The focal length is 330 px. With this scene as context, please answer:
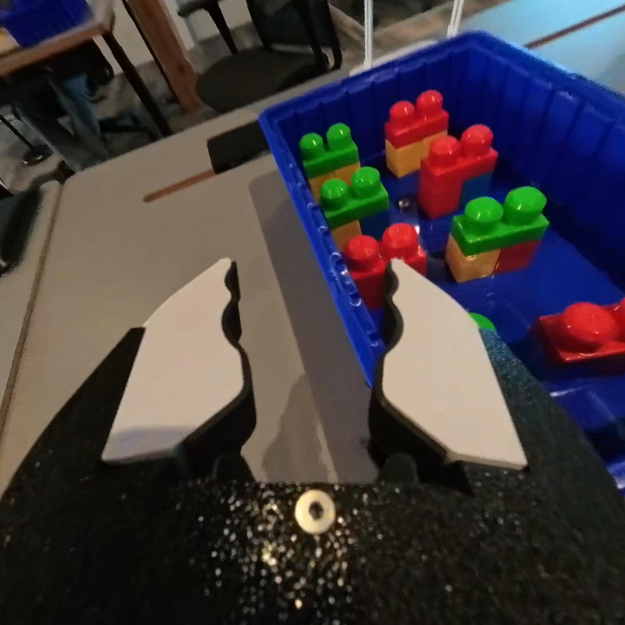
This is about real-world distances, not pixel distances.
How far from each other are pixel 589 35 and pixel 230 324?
71.3 cm

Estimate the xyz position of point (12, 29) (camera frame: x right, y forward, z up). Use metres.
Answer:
(-1.132, 1.141, 1.071)

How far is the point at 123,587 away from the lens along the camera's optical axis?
1.79 inches

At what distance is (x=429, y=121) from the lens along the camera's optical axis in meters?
0.34

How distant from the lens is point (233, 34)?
2936 millimetres

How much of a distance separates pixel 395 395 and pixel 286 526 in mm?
35

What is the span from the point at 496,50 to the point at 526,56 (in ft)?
0.14

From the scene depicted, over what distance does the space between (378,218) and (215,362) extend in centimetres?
27.9

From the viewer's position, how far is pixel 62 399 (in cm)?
34.2

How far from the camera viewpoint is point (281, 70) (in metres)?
1.25

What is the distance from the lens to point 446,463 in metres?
0.07

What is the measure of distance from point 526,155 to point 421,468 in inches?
15.48

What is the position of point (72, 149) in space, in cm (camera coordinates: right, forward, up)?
(-131.0, 170.8, 89.4)

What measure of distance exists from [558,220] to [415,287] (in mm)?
305

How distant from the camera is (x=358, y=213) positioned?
12.24 inches

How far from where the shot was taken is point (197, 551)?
0.159ft

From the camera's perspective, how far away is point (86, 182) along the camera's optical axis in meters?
0.56

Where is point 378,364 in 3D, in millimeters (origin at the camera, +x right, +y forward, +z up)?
(16, 81, -12)
